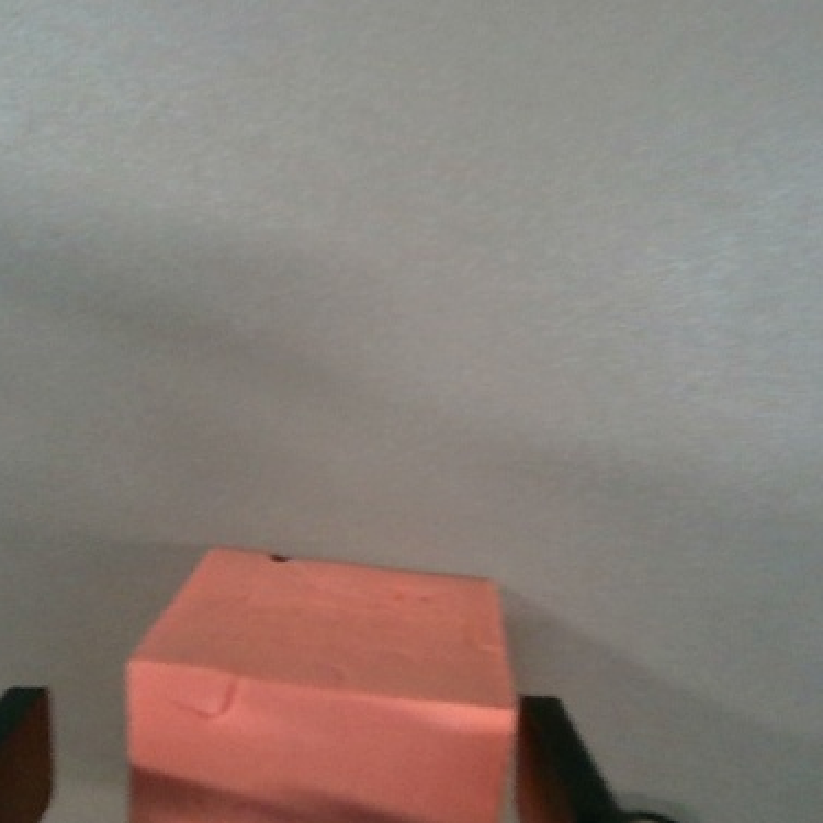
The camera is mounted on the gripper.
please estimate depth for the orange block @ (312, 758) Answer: ~13.1 cm
